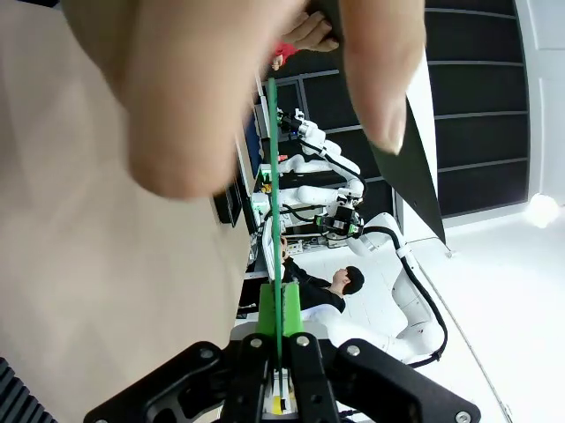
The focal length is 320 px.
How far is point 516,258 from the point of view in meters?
3.85

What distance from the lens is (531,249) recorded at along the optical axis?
3901 mm

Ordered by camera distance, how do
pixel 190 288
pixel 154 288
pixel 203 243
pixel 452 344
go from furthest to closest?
pixel 452 344
pixel 203 243
pixel 190 288
pixel 154 288

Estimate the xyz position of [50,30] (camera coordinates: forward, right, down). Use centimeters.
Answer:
(19.8, -21.0, -16.9)

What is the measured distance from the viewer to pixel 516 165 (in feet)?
15.44

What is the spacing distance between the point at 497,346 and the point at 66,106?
3.82 meters

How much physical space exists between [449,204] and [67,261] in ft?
18.82

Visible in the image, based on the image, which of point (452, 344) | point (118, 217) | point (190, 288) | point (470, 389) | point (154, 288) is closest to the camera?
point (118, 217)

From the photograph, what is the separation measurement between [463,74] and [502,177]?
2.04 m

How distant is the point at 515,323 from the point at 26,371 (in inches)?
162.81

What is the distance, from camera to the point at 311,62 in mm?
4264

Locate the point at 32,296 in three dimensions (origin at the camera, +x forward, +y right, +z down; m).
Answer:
(0.169, -0.174, 0.056)

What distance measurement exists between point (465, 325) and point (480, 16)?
4.64m

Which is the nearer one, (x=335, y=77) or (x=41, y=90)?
(x=41, y=90)

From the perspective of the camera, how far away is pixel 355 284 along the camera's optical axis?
2.72 meters

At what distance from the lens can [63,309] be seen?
0.651 ft

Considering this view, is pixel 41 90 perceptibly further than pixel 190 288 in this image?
No

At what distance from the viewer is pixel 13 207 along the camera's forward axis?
6.46 inches

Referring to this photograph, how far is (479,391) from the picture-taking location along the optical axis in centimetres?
229.8

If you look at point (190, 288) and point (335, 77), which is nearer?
point (190, 288)

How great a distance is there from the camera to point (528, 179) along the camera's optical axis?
4.79 m

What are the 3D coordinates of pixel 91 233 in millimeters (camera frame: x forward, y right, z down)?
(256, -174, 16)

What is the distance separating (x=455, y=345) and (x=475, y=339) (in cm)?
24.8
